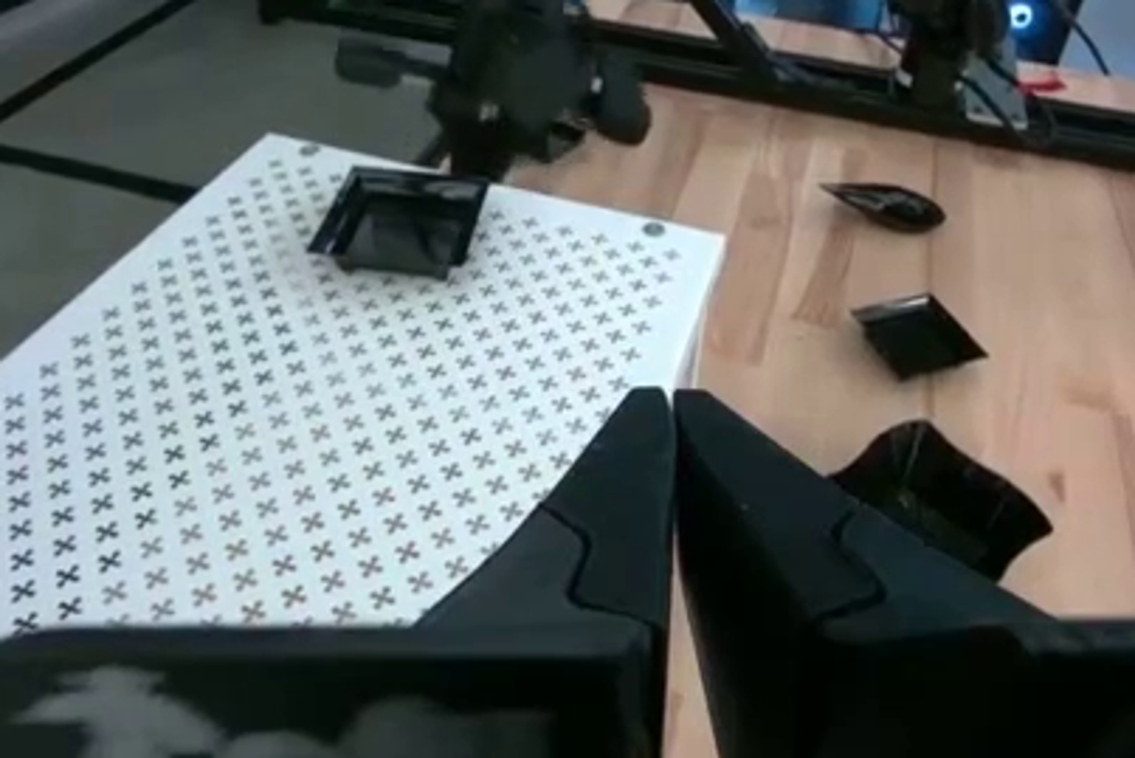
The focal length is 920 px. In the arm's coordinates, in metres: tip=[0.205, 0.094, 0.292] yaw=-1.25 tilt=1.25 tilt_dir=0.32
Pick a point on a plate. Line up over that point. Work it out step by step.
Plate: at (401, 226)
Going straight down, the gripper lands: below the image
Gap right in the image: about -0.096 m
Gap up in the image: about 0.236 m
Image right, in the arm's axes = (cos(yaw), sin(yaw)) = (cos(-1.25), sin(-1.25)) = (0.315, -0.949)
Image up, in the arm's axes = (-sin(yaw), cos(yaw)) = (0.949, 0.315)
Move = gap right * image right + gap up * image up = -0.096 * (0.315, -0.949) + 0.236 * (0.949, 0.315) = (0.194, 0.165) m
New position = tip + move = (0.205, 0.094) + (0.194, 0.165) = (0.399, 0.259) m
Length of the move = sqrt(0.194^2 + 0.165^2) = 0.255 m
Lined up before moving (within 0.02 m)? 0.255 >= 0.02, so no
